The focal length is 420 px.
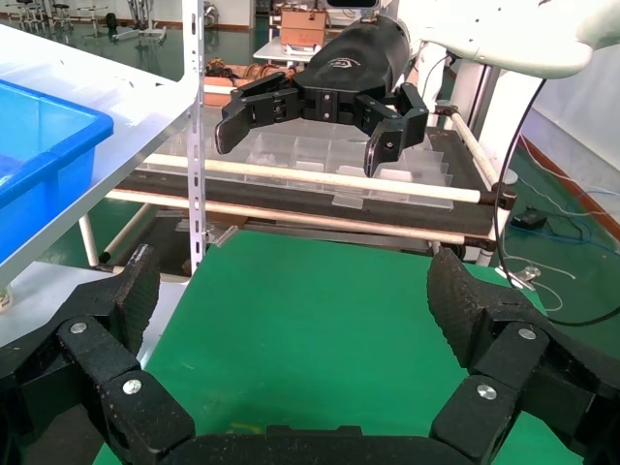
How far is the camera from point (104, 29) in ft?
16.715

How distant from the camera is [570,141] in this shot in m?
3.221

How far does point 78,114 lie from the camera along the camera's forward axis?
362 millimetres

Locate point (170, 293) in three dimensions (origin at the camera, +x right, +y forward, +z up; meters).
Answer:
(-0.298, 0.868, -0.128)

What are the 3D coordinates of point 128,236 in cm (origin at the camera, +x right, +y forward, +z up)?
(-68.2, 152.2, -1.6)

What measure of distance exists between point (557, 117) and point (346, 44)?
3628 mm

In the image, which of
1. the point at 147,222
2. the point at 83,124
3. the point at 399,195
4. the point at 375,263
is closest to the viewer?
the point at 83,124

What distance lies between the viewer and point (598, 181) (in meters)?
2.914

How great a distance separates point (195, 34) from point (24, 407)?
1.839 feet

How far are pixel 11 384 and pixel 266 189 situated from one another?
3.279ft

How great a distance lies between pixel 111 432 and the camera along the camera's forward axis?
0.277 ft

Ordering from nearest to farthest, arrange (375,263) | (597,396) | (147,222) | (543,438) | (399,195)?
(597,396), (543,438), (375,263), (399,195), (147,222)

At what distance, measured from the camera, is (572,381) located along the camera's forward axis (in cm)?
10.6

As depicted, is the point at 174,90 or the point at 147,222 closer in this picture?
the point at 174,90

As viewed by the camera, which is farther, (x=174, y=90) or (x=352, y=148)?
(x=352, y=148)

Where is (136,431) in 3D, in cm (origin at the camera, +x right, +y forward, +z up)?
(-3.2, 7.5, -3.7)

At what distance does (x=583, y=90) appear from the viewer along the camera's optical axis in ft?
10.305

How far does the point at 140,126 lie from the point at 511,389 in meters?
0.512

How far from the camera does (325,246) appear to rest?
857 mm

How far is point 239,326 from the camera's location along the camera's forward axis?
25.53 inches

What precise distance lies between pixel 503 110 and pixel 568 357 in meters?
1.660

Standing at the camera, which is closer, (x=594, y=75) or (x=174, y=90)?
(x=174, y=90)
